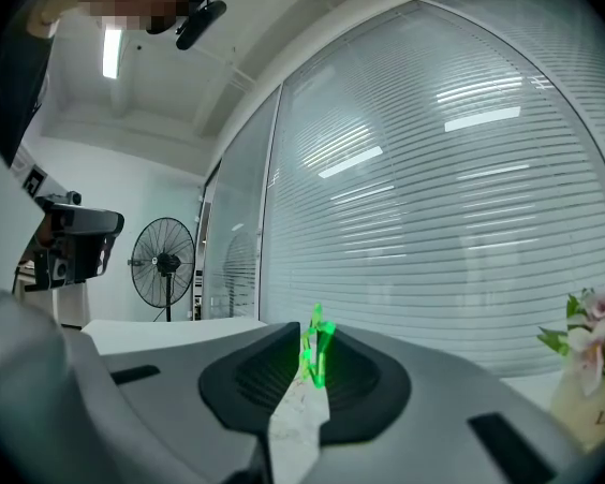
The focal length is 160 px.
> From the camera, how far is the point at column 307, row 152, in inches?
23.9 in
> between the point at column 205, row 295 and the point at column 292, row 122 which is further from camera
the point at column 205, row 295
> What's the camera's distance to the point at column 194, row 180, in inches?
85.2 in
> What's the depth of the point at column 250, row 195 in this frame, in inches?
34.8 in
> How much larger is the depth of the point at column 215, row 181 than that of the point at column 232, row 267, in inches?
45.9 in
